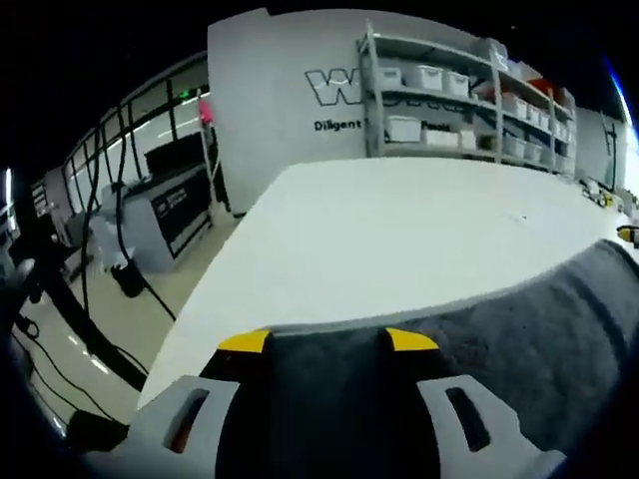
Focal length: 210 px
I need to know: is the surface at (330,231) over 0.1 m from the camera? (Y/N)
Y.
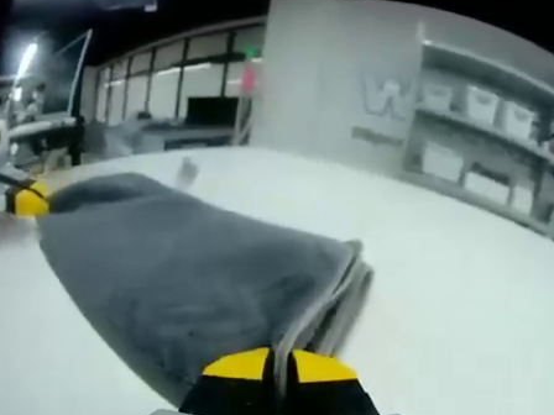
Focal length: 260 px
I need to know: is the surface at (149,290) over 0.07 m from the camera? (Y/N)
Y.
